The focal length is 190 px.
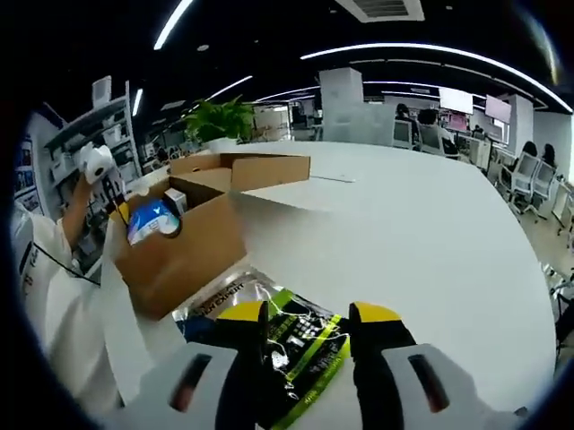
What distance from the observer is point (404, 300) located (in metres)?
0.158

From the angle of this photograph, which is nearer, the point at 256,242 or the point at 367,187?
the point at 256,242

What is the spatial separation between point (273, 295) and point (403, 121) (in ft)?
8.689

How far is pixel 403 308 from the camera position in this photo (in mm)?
150

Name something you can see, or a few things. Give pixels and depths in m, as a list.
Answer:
- box (179, 246): 0.163 m
- potted plant (220, 116): 0.727 m
- white table (430, 233): 0.242 m

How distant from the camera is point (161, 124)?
390.8cm

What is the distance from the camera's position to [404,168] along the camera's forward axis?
0.527 metres

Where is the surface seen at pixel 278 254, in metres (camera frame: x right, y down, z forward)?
(-0.031, 0.047, 0.241)

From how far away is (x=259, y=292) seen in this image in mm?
186

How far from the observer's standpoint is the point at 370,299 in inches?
6.60

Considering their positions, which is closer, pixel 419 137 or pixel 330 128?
pixel 330 128

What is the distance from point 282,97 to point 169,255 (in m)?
5.946

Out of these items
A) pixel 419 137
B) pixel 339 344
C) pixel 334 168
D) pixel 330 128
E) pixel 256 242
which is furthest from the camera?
pixel 419 137

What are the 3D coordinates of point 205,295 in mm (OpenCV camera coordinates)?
(-110, 87, 182)

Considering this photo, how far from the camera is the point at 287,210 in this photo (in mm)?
347

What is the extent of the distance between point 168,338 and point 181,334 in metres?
0.020

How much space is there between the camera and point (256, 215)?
1.114 feet

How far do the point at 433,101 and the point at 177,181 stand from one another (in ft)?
19.275
